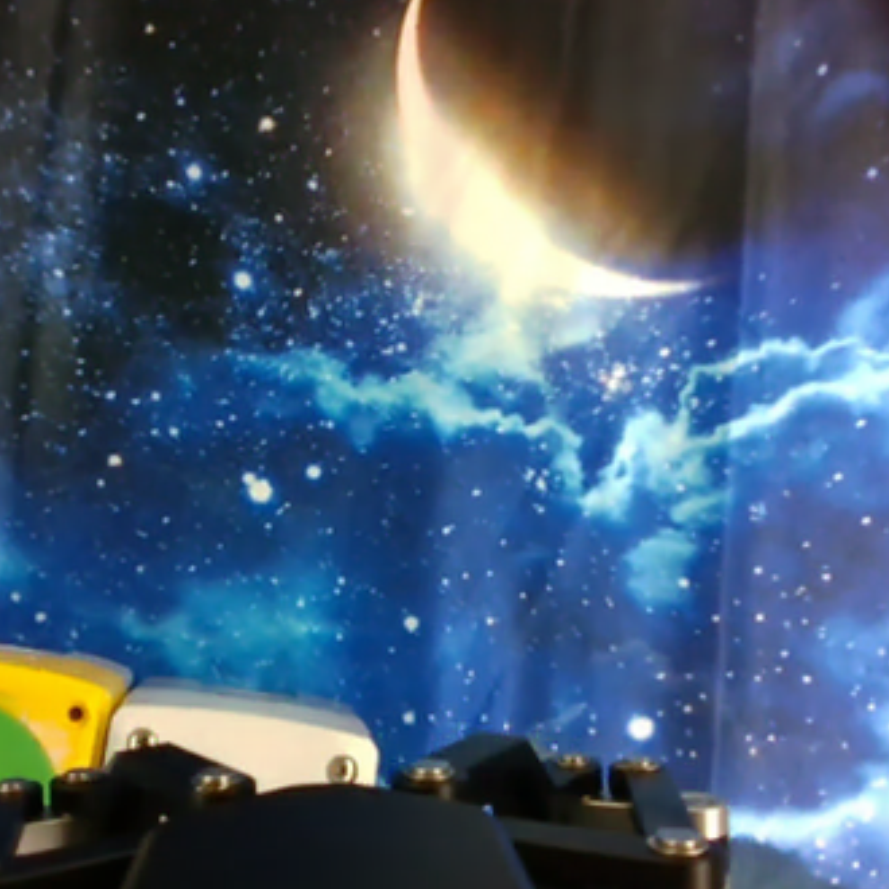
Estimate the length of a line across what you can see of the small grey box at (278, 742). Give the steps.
Real size ~ 7.0 cm
Edges: (114, 719), (378, 757)
Apparent size = sqrt((378 - 114)**2 + (757 - 719)**2) = 267 px
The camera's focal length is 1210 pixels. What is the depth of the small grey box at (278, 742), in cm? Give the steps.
Distance from the camera = focal length * real size / apparent size = 1210 * 7.0 / 267 = 31.7 cm
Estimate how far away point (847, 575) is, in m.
0.405
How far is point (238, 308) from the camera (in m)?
0.398
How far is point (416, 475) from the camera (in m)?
0.398
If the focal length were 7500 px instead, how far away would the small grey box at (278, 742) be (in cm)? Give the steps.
Distance from the camera = focal length * real size / apparent size = 7500 * 7.0 / 267 = 196.6 cm
